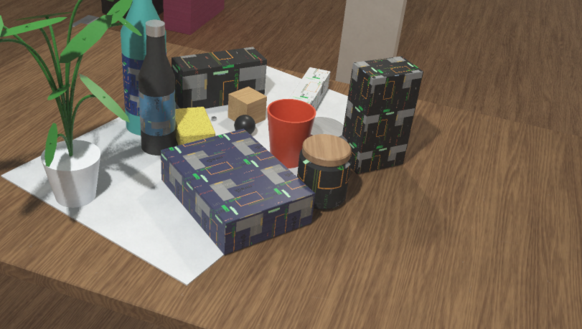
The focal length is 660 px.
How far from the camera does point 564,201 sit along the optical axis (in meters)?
1.139

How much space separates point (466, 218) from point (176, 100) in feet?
1.971

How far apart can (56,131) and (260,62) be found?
0.504m

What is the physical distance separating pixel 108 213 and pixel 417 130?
0.626 m

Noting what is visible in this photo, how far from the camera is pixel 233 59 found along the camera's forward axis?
1.288m

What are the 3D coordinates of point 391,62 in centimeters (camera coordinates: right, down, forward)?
(16.9, -17.3, 110.5)

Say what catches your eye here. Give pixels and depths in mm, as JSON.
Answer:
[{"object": "cup", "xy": [287, 132], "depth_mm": 1092}, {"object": "jar", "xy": [326, 169], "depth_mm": 1006}, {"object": "box", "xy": [236, 189], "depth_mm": 978}, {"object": "sponge", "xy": [192, 125], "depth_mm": 1164}]

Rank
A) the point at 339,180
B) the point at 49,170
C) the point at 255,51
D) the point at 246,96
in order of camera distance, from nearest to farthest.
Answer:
the point at 49,170 < the point at 339,180 < the point at 246,96 < the point at 255,51

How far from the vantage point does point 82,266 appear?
0.903 meters

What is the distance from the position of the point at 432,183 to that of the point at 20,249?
2.209ft

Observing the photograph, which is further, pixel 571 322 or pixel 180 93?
pixel 180 93

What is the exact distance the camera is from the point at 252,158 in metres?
1.051

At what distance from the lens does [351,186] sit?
1.120 meters

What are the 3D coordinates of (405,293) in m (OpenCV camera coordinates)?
(0.160, 0.180, 0.914)

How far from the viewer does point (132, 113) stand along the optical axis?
3.839 ft

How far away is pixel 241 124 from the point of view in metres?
1.194

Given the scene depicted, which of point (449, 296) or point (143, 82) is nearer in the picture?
point (449, 296)

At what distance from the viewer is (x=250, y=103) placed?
1.221m
